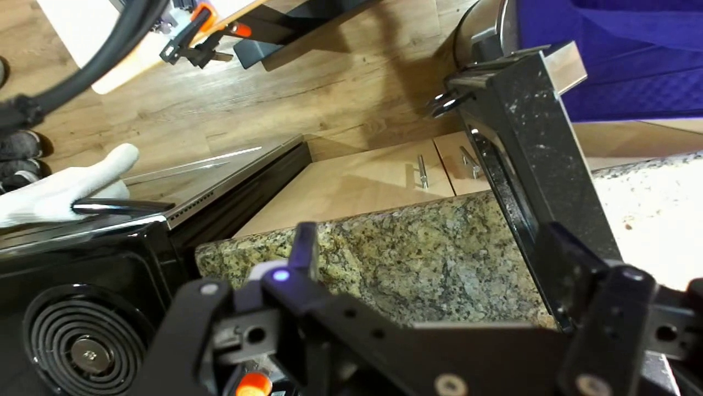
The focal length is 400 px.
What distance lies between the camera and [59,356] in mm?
626

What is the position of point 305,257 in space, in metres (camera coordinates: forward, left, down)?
(0.130, 0.016, 0.019)

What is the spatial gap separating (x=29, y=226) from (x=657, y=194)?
966 millimetres

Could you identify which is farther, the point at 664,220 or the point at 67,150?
the point at 67,150

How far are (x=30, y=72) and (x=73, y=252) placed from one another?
52.22 inches

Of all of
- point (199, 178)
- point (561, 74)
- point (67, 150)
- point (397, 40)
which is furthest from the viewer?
point (67, 150)

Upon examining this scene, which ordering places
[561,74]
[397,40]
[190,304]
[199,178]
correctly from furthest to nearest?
[397,40] > [199,178] > [561,74] > [190,304]

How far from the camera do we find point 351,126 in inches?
54.13

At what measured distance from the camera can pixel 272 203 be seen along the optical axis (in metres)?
0.914

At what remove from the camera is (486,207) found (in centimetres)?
53.6

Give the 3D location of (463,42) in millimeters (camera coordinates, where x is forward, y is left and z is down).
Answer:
(1084, -294, -420)

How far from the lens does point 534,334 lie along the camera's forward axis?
95 millimetres

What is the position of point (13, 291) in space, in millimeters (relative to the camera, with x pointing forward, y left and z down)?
(601, 508, 138)

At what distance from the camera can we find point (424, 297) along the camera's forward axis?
1.915 feet

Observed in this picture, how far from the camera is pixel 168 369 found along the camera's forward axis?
0.265 feet

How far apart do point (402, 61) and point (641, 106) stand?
94.1cm

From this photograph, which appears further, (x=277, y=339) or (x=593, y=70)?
(x=593, y=70)

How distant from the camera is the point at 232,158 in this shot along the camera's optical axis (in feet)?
3.870

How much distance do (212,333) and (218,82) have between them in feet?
4.670

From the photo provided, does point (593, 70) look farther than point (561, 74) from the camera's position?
Yes

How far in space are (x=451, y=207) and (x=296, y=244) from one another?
1.423ft

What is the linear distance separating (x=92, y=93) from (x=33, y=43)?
279 millimetres

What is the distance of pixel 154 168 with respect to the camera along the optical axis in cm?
150.0
